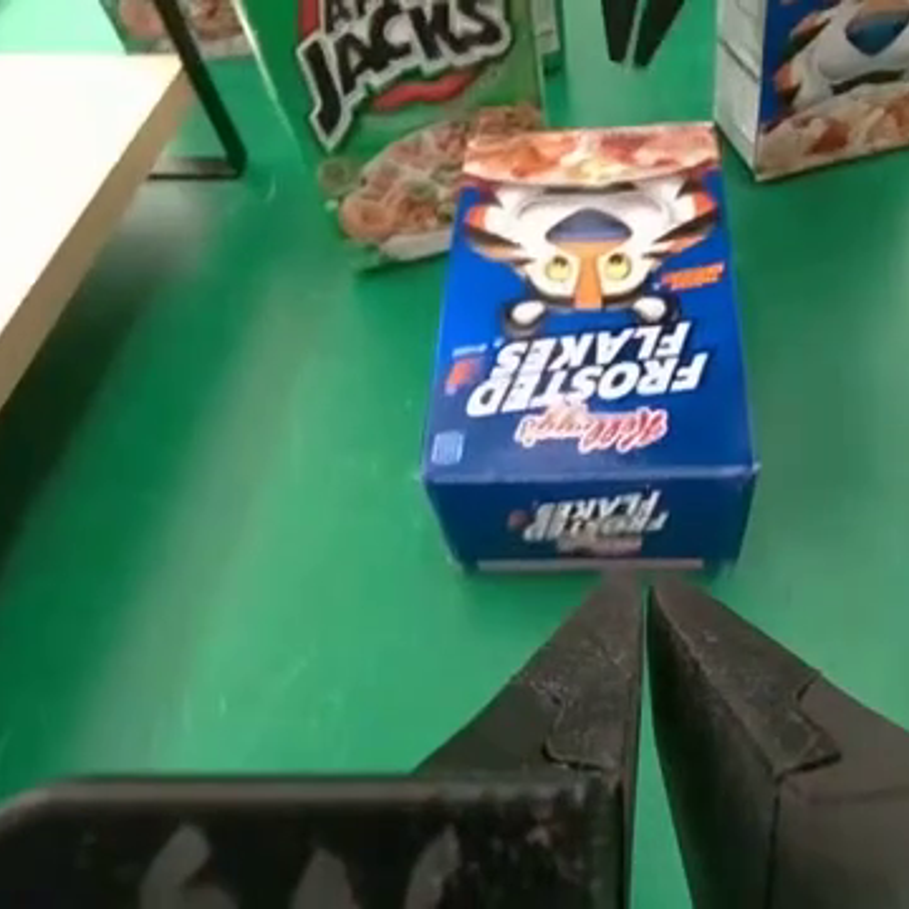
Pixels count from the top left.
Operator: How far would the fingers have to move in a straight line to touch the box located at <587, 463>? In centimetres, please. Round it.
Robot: roughly 6 centimetres
